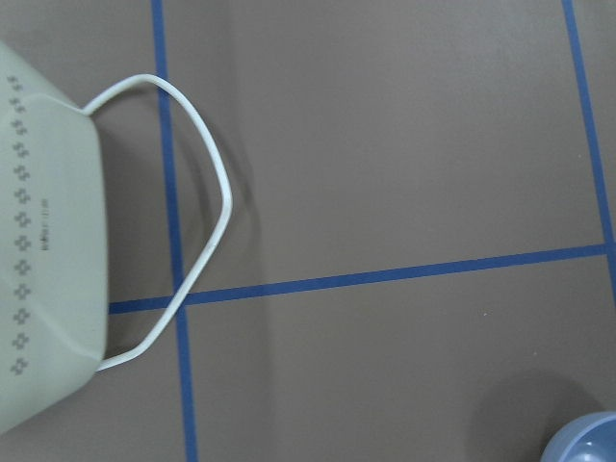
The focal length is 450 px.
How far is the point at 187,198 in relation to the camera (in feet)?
1.259

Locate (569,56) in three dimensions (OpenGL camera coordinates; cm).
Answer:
(24.8, 16.8, -42.2)

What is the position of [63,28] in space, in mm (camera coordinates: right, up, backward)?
(-213, 178, -386)

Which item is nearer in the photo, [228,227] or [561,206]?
[228,227]

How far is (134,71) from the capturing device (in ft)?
1.273

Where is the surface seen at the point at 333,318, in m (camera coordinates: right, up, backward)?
(0.022, -0.074, -0.386)

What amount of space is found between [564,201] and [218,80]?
0.332 metres

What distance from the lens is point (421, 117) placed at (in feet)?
1.332

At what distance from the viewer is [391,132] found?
0.403 m

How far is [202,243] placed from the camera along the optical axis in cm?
38.2

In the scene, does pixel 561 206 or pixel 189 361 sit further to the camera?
pixel 561 206

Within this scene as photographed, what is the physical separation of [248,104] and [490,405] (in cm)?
33.9

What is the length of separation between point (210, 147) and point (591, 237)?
35.4cm

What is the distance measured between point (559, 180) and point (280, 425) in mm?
333

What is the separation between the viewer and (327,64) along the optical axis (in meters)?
0.403

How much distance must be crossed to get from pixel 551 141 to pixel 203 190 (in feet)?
1.052

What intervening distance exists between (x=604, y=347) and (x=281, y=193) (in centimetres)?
32.3

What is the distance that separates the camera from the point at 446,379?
389mm

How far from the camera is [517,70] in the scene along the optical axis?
41.7 centimetres

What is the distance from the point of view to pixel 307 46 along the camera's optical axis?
15.86 inches

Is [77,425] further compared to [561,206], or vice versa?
[561,206]
